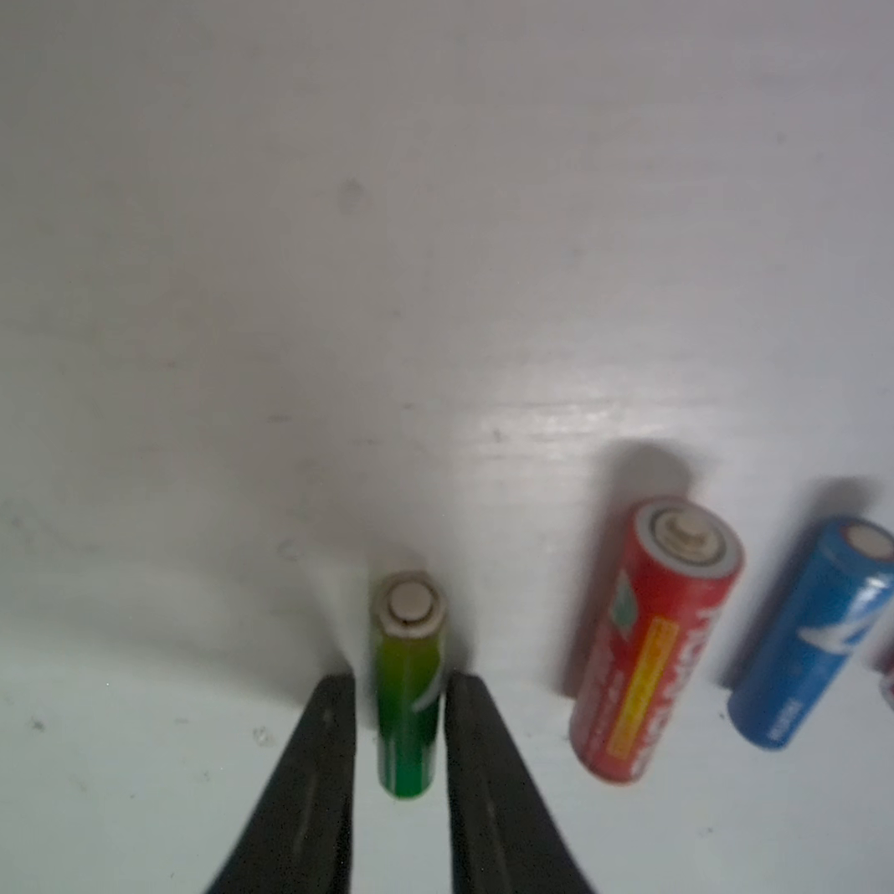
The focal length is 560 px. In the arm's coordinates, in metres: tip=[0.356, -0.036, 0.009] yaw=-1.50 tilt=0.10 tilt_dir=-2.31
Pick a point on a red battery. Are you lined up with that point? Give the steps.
Red battery: pixel (654, 636)
Going straight down, the gripper lands at: (408, 704)
Error right in the picture ~ 0.031 m
Error up in the picture ~ 0.027 m
Picture right, in the arm's axes = (cos(yaw), sin(yaw)) = (cos(-1.50), sin(-1.50)) = (0.071, -0.997)
Picture up, in the arm's axes = (-sin(yaw), cos(yaw)) = (0.997, 0.071)
Move = error right * picture right + error up * picture up = 0.031 * (0.071, -0.997) + 0.027 * (0.997, 0.071) = (0.029, -0.029) m
Target = tip + move = (0.356, -0.036) + (0.029, -0.029) = (0.385, -0.065) m
Distance to move = sqrt(0.029**2 + (-0.029)**2) = 0.041 m
Lined up (within 0.02 m)? 0.041 >= 0.02, so no
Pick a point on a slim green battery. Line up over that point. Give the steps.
Slim green battery: pixel (407, 707)
Going straight down, the gripper lands at: (408, 704)
Error right in the picture ~ -0.001 m
Error up in the picture ~ 0.010 m
Picture right, in the arm's axes = (cos(yaw), sin(yaw)) = (cos(-1.50), sin(-1.50)) = (0.071, -0.997)
Picture up, in the arm's axes = (-sin(yaw), cos(yaw)) = (0.997, 0.071)
Move = error right * picture right + error up * picture up = -0.001 * (0.071, -0.997) + 0.010 * (0.997, 0.071) = (0.010, 0.002) m
Target = tip + move = (0.356, -0.036) + (0.010, 0.002) = (0.366, -0.034) m
Distance to move = sqrt(0.010**2 + 0.002**2) = 0.010 m
Lined up already (within 0.02 m)? 0.010 < 0.02, so yes
